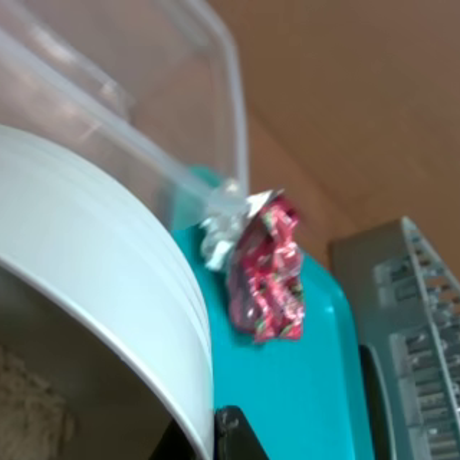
length (the red wrapper) (cm):
10.6
the teal tray depth from viewpoint (cm):
42.3
required jaw opening for the red wrapper (cm):
5.6
